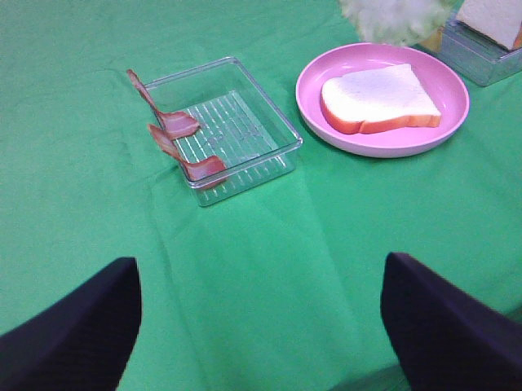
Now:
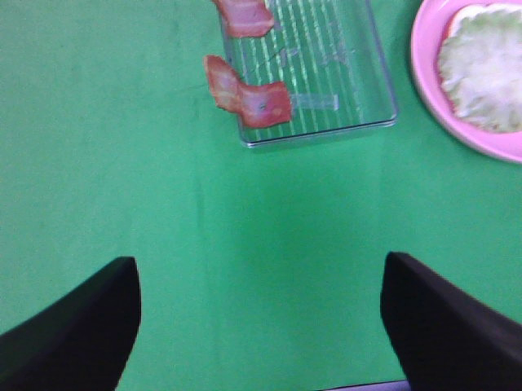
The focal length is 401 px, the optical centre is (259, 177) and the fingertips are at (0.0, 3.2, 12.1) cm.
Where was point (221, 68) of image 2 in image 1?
[162, 134]
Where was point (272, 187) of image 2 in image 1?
[226, 228]
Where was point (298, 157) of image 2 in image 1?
[241, 201]
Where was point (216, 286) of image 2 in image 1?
[193, 328]
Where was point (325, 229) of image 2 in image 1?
[280, 249]
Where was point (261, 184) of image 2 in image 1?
[215, 228]
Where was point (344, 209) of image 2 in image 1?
[291, 228]
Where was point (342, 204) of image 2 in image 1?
[288, 224]
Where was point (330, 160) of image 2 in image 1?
[268, 196]
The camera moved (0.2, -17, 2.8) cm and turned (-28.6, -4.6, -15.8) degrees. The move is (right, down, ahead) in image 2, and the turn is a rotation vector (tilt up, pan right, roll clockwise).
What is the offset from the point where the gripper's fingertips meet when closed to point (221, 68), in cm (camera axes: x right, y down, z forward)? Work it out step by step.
In image 1: (162, 134)
Lens distortion: small
Without the rotation = (162, 134) rotated by (28.6, 4.6, 15.8) degrees = (228, -124)
Disparity in y = -124 − 68 = -192 px
Pixels from centre = -124 − 177 = -301 px
Depth = (focal length × move down − pixels from centre × move ahead) / disparity = (401 × (-17) − (-301) × 2.8) / (-192) = (-6817 − (-842.8)) / (-192) = -5974.2 / (-192) = 31.1 cm
Right of the camera = (x − centre x) × depth / focal length = (221 − 259) × 31.1 / 401 = -2.9 cm
Down from the camera = (y − centre y) × depth / focal length = (68 − 177) × 31.1 / 401 = -8.5 cm
From the fingertips = (right, down, depth) − fingertips = (-2.9, -8.5, 31.1) − (0.0, 3.2, 12.1) = (-2.9, -11.7, 19.0) cm
Between the fingers? no
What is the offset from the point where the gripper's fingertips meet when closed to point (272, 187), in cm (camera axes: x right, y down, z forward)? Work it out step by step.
In image 1: (226, 228)
Lens distortion: small
Without the rotation = (226, 228) rotated by (28.6, 4.6, 15.8) degrees = (273, 16)
Disparity in y = 16 − 187 = -171 px
Pixels from centre = 16 − 177 = -161 px
Depth = (focal length × move down − pixels from centre × move ahead) / disparity = (401 × (-17) − (-161) × 2.8) / (-171) = (-6817 − (-450.8)) / (-171) = -6366.2 / (-171) = 37.2 cm
Right of the camera = (x − centre x) × depth / focal length = (272 − 259) × 37.2 / 401 = 1.2 cm
Down from the camera = (y − centre y) × depth / focal length = (187 − 177) × 37.2 / 401 = 0.9 cm
From the fingertips = (right, down, depth) − fingertips = (1.2, 0.9, 37.2) − (0.0, 3.2, 12.1) = (1.2, -2.3, 25.1) cm
Between the fingers? no
